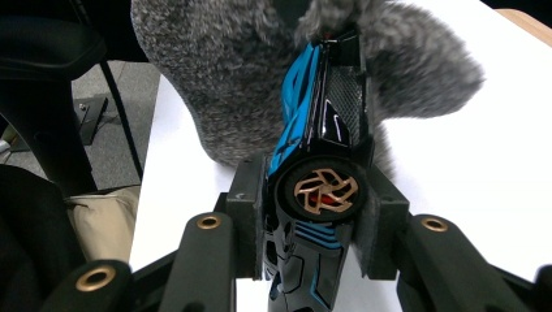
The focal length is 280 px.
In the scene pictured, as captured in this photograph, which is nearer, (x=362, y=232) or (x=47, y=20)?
(x=362, y=232)

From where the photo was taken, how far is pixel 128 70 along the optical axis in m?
1.498

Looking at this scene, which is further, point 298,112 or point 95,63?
point 95,63

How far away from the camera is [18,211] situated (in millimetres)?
275

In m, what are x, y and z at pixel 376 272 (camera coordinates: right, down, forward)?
(0.028, 0.032, 0.077)

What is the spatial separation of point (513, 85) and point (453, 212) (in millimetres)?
214

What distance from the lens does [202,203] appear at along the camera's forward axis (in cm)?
21.6

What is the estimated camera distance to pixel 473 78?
0.382 ft

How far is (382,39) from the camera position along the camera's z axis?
10.9cm

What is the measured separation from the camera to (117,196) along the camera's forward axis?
0.348 meters

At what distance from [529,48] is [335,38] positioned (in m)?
0.442

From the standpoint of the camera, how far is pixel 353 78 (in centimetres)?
8.2

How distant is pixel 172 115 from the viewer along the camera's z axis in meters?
0.280

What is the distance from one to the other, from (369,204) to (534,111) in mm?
329

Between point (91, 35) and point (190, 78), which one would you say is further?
point (91, 35)

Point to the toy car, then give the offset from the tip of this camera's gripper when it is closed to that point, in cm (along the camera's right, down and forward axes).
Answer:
[319,150], offset (0.3, -0.8, -3.7)

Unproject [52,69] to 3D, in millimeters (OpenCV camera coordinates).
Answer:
(-229, -89, 288)

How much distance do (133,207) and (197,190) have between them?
150 mm
